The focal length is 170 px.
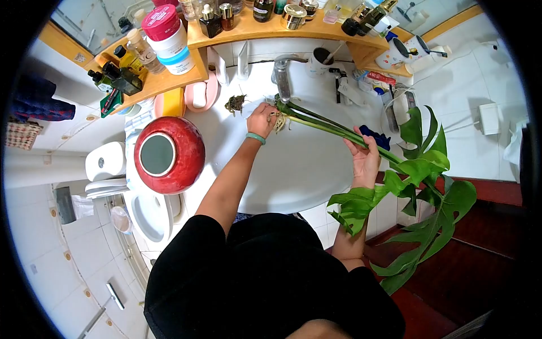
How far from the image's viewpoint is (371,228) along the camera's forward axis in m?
1.593

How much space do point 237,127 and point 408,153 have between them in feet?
2.069

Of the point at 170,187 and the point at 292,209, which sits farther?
the point at 292,209

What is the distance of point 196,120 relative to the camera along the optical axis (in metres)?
0.522

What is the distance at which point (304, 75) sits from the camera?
57.3 cm

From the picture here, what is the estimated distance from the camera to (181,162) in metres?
0.364

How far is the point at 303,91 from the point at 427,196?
0.582 metres

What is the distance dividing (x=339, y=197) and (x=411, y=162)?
17.8 cm

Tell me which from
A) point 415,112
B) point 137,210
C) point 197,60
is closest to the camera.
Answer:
point 197,60

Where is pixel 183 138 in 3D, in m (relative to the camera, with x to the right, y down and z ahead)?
(-0.197, -0.068, 0.363)

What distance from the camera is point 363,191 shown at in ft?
1.124

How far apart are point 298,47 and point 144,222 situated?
55.31 inches

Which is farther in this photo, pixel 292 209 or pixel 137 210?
pixel 137 210

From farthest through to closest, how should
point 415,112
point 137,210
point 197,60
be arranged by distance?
point 137,210
point 415,112
point 197,60

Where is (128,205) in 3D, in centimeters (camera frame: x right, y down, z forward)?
(-100.9, 27.3, 93.0)

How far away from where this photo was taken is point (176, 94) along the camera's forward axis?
469 millimetres

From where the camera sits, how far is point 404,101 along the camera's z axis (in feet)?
1.655

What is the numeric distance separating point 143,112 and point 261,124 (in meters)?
0.442

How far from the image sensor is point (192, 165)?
0.398 m

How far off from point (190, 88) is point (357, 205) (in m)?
0.581

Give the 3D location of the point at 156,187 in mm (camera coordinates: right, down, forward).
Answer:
(-319, 58, 421)

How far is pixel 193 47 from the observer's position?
0.228 meters
